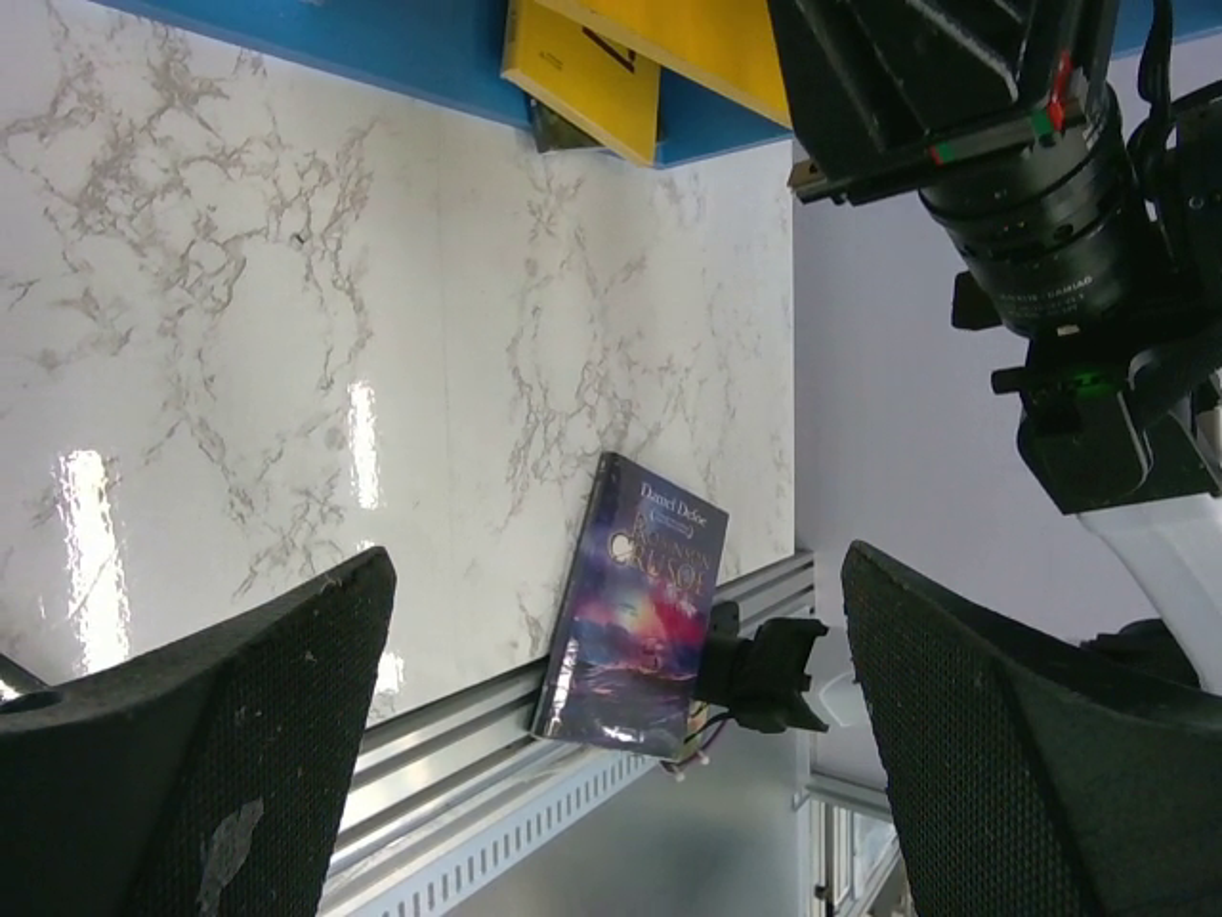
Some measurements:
Operator: What would the dark blue book measure tip to tip?
Robot: About 212 mm.
Operator: How far does the dark blue book lie from the point of view of this shot?
Robot: I'd say 596 mm.
